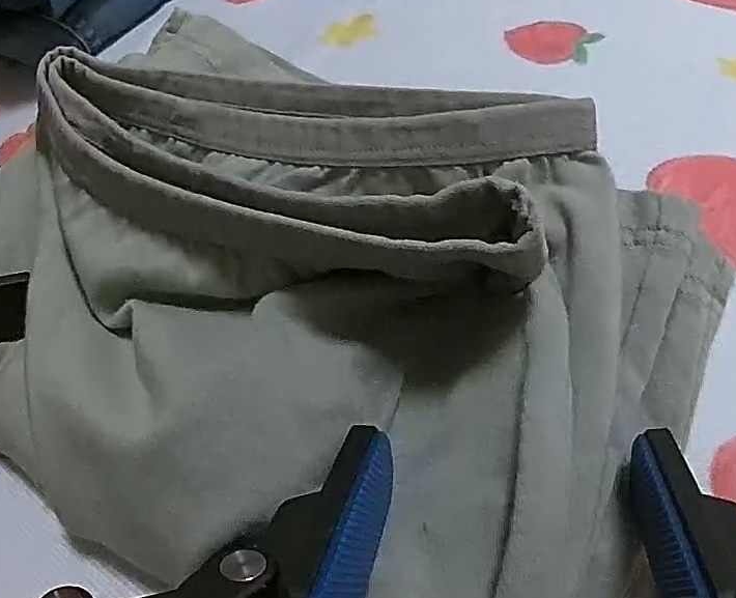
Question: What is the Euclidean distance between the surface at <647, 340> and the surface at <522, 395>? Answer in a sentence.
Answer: Taking depth into account, the surface at <647, 340> and the surface at <522, 395> are 35 mm apart.

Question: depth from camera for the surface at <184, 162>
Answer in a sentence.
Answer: The camera is separated from the surface at <184, 162> by 162 mm.

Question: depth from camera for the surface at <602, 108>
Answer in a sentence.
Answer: From where the picture was taken, the surface at <602, 108> is about 207 mm away.

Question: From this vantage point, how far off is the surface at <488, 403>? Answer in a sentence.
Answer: From the viewpoint of this photo, the surface at <488, 403> is 129 mm away.

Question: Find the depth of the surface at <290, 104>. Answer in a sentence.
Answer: Measured from the camera, the surface at <290, 104> is 187 mm away.

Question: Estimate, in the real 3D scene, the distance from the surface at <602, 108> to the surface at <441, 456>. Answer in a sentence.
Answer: Measured point to point, the surface at <602, 108> and the surface at <441, 456> are 139 mm apart.

